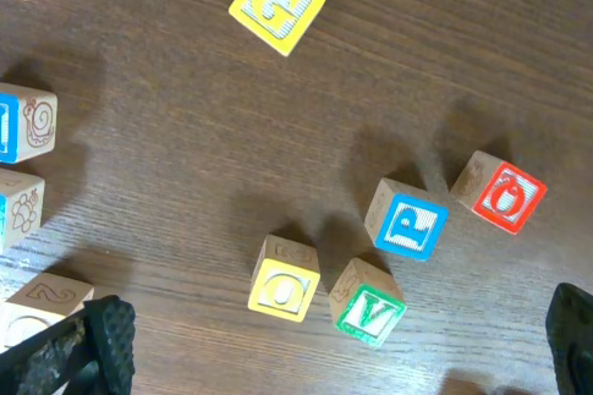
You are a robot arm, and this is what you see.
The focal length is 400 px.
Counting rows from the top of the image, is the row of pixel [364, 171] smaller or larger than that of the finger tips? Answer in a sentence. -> The row number is smaller for pixel [364, 171].
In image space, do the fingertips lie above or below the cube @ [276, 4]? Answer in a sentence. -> The fingertips appear below the cube @ [276, 4] in the image.
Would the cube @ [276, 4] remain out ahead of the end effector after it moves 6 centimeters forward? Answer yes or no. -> yes
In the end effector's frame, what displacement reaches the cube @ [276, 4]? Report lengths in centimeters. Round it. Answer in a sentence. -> It's 2 centimeters to the left, 6 centimeters up and 11 centimeters forward in the gripper's frame.
